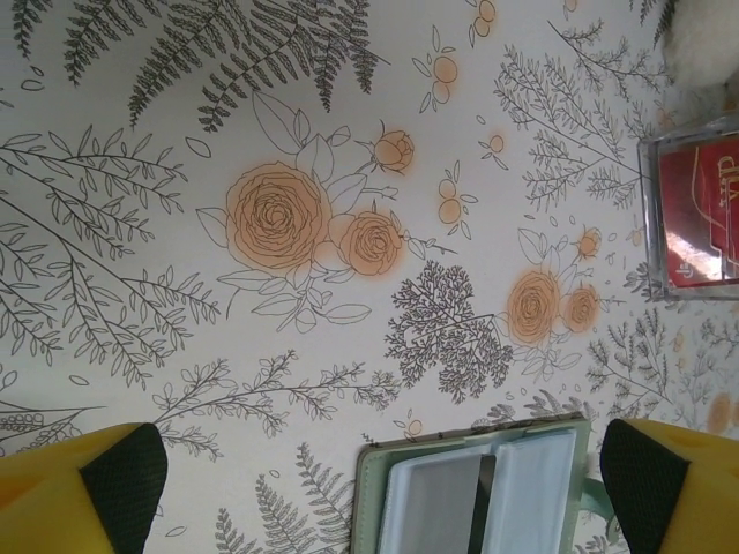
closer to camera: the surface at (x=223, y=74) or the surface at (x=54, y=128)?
surface at (x=54, y=128)
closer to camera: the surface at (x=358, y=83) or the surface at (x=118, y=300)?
surface at (x=118, y=300)
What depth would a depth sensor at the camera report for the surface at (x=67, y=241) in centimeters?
13.5
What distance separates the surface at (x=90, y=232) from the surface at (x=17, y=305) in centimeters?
2.9
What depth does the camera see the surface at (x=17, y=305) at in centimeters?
13.1
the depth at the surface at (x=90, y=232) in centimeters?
13.8
